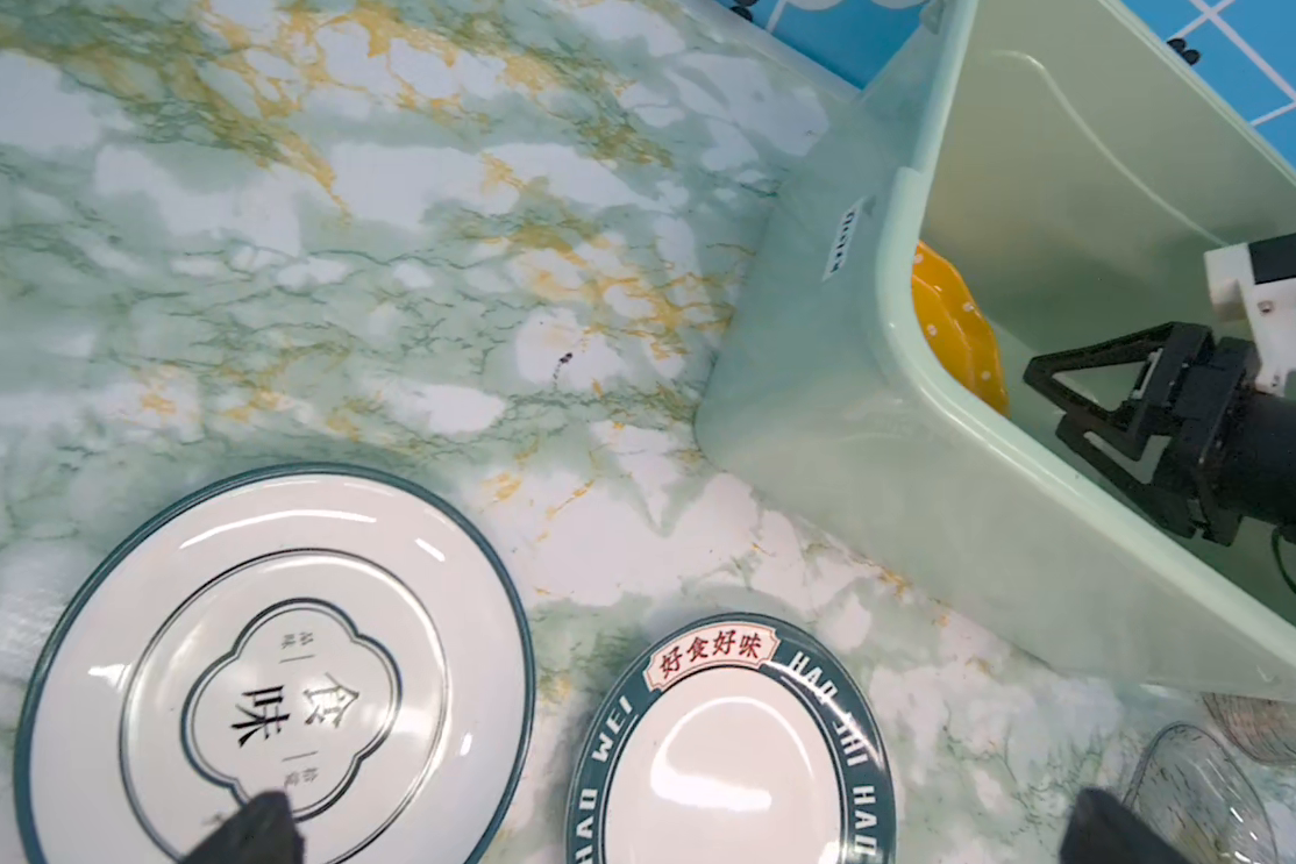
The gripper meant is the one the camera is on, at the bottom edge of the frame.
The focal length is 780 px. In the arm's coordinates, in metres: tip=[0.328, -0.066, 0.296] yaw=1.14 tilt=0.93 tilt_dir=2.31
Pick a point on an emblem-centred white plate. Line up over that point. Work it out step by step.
Emblem-centred white plate: pixel (275, 701)
Going straight down, the gripper lands at: (351, 743)
Offset right in the picture ≈ -0.032 m
Offset up in the picture ≈ 0.015 m
Picture right, in the arm's axes = (cos(yaw), sin(yaw)) = (cos(1.14), sin(1.14)) = (0.418, 0.909)
Picture up, in the arm's axes = (-sin(yaw), cos(yaw)) = (-0.909, 0.418)
Move = offset right × picture right + offset up × picture up = -0.032 × (0.418, 0.909) + 0.015 × (-0.909, 0.418) = (-0.027, -0.023) m
New position = tip + move = (0.328, -0.066) + (-0.027, -0.023) = (0.301, -0.089) m
Distance to move = √((-0.027)² + (-0.023)²) = 0.035 m
Lined up already (within 0.02 m)? 0.035 ≥ 0.02, so no
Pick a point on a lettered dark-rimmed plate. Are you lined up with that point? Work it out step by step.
Lettered dark-rimmed plate: pixel (731, 841)
Going straight down, the gripper lands at: (351, 743)
Offset right in the picture ≈ 0.183 m
Offset up in the picture ≈ -0.045 m
Picture right, in the arm's axes = (cos(yaw), sin(yaw)) = (cos(1.14), sin(1.14)) = (0.418, 0.909)
Picture up, in the arm's axes = (-sin(yaw), cos(yaw)) = (-0.909, 0.418)
Move = offset right × picture right + offset up × picture up = 0.183 × (0.418, 0.909) + (-0.045) × (-0.909, 0.418) = (0.117, 0.148) m
New position = tip + move = (0.328, -0.066) + (0.117, 0.148) = (0.445, 0.082) m
Distance to move = √(0.117² + 0.148²) = 0.189 m
Lined up (within 0.02 m)? 0.189 ≥ 0.02, so no
